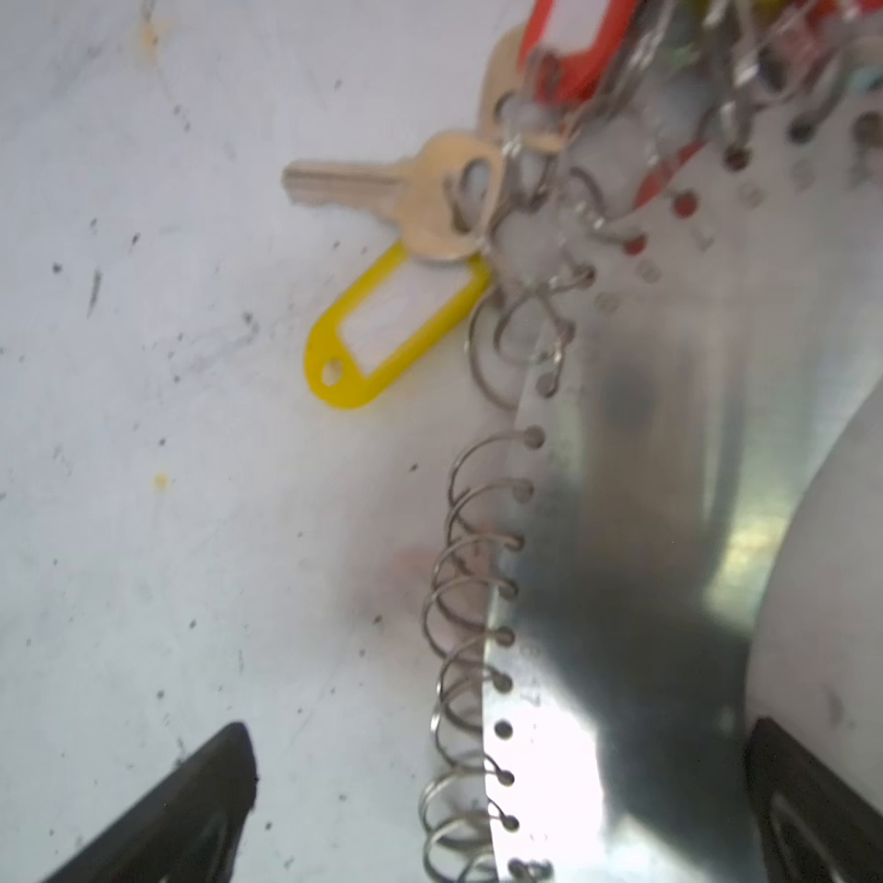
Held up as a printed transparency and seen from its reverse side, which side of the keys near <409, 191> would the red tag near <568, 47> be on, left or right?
left
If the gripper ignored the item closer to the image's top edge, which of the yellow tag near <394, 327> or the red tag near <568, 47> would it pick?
the yellow tag
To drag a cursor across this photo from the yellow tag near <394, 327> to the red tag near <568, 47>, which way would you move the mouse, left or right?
right
